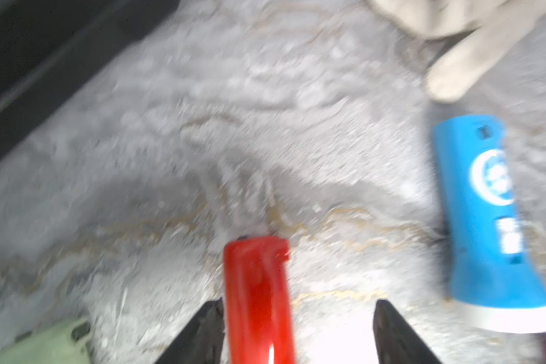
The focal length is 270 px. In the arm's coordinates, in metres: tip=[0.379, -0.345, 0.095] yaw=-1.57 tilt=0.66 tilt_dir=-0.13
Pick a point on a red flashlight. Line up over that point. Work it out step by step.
Red flashlight: pixel (257, 312)
Where the gripper would land: (289, 282)
Error right in the image ≈ -0.018 m
Error up in the image ≈ -0.013 m
Image right, in the arm's axes = (cos(yaw), sin(yaw)) = (cos(-1.57), sin(-1.57)) = (0.001, -1.000)
Image up, in the arm's axes = (-sin(yaw), cos(yaw)) = (1.000, 0.001)
Move = error right * image right + error up * image up = -0.018 * (0.001, -1.000) + (-0.013) * (1.000, 0.001) = (-0.013, 0.018) m
Goal = tip + move = (0.379, -0.345) + (-0.013, 0.018) = (0.366, -0.327) m
Length of the move = sqrt((-0.013)^2 + 0.018^2) = 0.022 m
Lined up before the move (within 0.02 m)? 0.022 >= 0.02, so no
